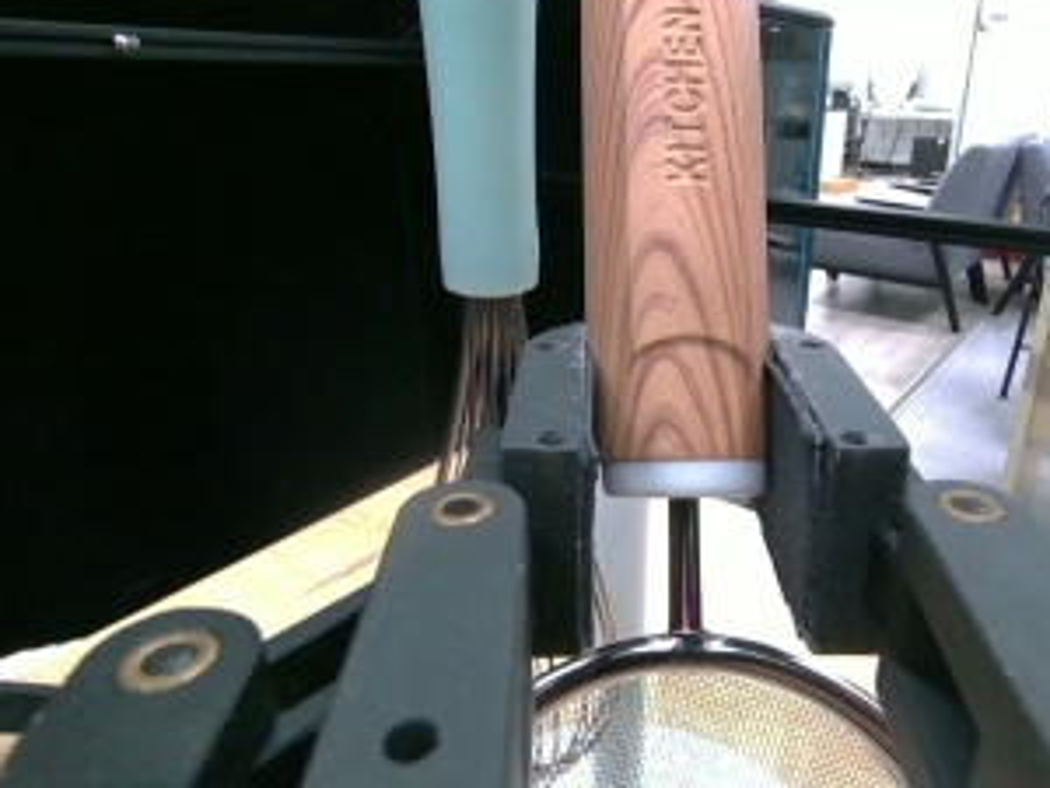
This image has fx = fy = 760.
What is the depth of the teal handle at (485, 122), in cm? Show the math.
Actual size: about 2.0 cm
Edge pixels: (432, 122), (533, 122)
Size in pixels = 533 - 432 = 101 px
Depth = focal length * actual size / size in pixels = 760 * 2.0 / 101 = 15.0 cm
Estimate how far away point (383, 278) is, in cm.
133.6
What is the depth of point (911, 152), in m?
4.43
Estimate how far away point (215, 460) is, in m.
1.18
